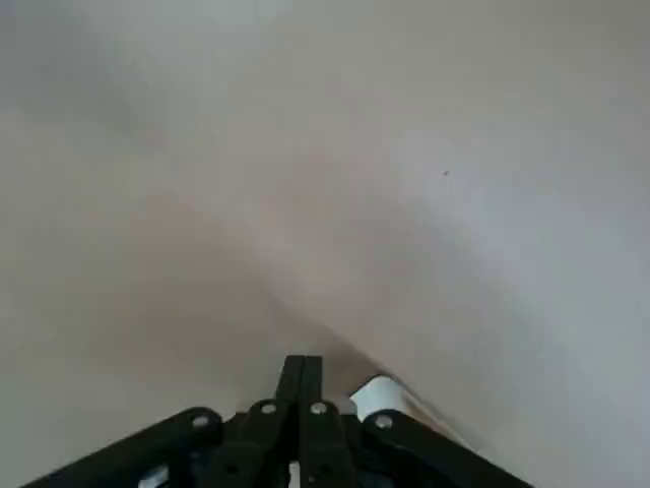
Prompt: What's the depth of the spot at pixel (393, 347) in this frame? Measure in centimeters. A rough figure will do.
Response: About 42 cm.

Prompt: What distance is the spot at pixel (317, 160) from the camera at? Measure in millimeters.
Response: That's 338 mm.

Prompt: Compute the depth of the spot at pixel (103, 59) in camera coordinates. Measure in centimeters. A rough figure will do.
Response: 30 cm.

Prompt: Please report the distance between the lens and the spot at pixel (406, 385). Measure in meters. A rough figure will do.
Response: It's about 0.44 m away.

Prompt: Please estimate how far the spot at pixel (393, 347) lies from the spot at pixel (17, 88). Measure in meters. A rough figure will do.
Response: It's about 0.40 m.

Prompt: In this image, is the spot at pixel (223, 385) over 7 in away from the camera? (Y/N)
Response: Y

